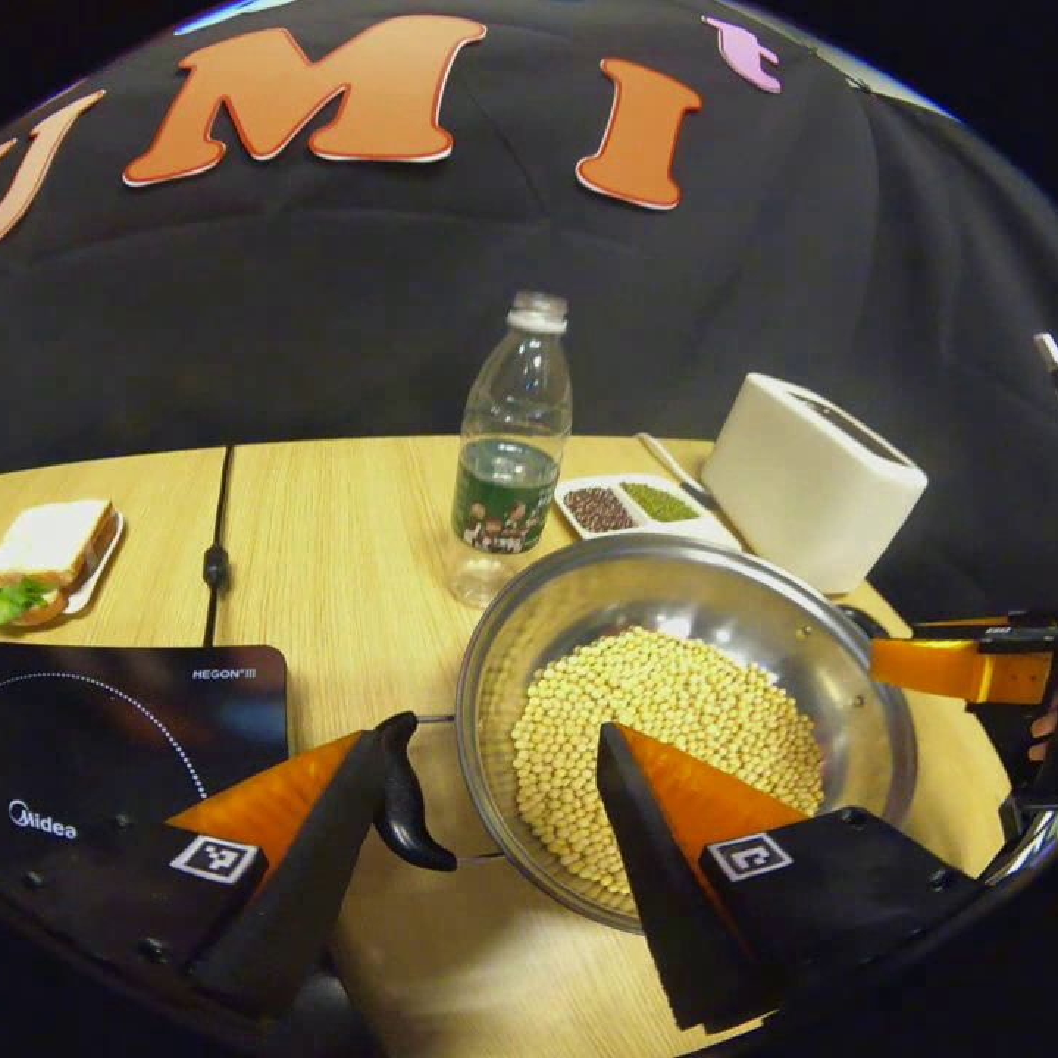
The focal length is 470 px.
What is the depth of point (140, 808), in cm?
12.9
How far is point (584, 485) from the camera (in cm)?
46.5
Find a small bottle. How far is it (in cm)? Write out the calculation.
Location: (515, 431)
Edge pixels: (462, 438), (561, 462)
Span in the image = sqrt((561 - 462)^2 + (462 - 438)^2) = 102 px
True span: about 5.8 cm
Distance = focal length * true span / span in the image = 470 * 5.8 / 102 = 26.7 cm
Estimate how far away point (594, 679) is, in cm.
26.7
